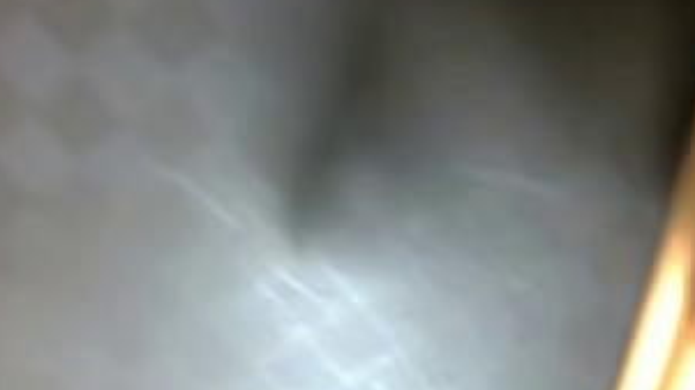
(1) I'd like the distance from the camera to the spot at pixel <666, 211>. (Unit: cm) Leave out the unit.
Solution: 12.1
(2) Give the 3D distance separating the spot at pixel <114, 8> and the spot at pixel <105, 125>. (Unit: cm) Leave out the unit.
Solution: 2.0
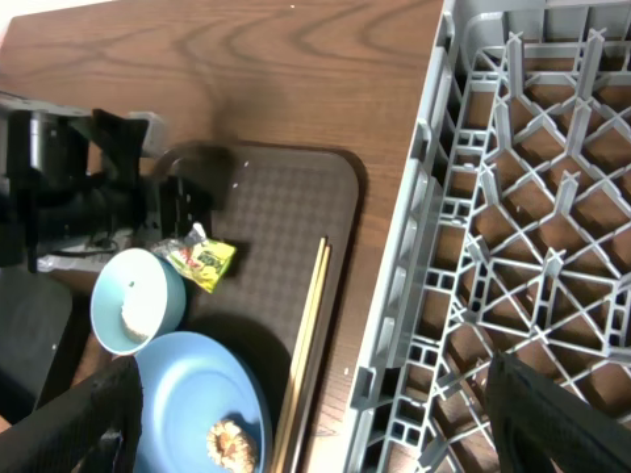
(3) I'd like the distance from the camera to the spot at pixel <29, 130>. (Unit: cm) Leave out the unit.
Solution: 31.8
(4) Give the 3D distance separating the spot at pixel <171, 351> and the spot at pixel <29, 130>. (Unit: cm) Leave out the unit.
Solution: 25.5
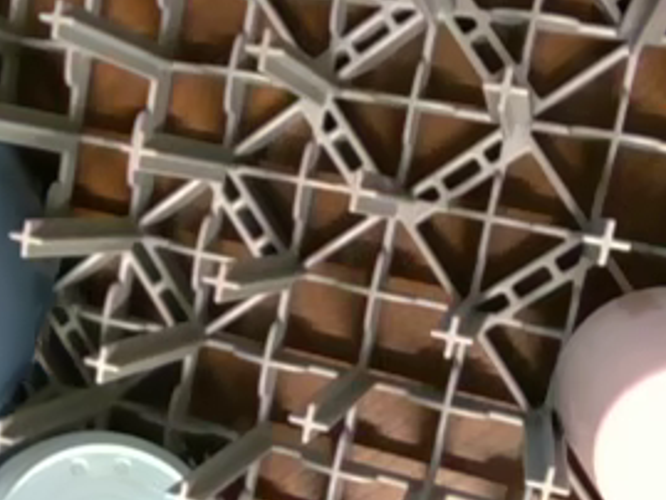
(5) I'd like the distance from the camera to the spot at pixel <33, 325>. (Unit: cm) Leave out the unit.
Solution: 31.3
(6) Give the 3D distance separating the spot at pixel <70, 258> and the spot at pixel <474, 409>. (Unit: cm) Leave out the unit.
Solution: 19.2
